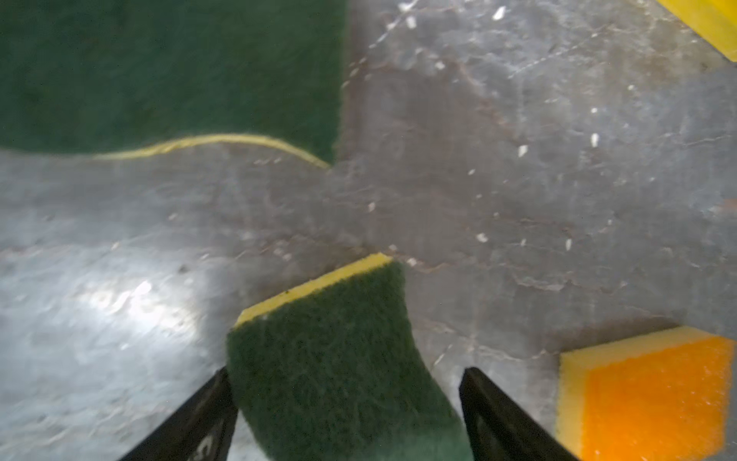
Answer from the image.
TCP aim correction toward the orange-topped sponge at (653,391): 6.6 inches right / 2.0 inches down
forward fingertip travel left to the orange-topped sponge at (653,391): 1.2 inches
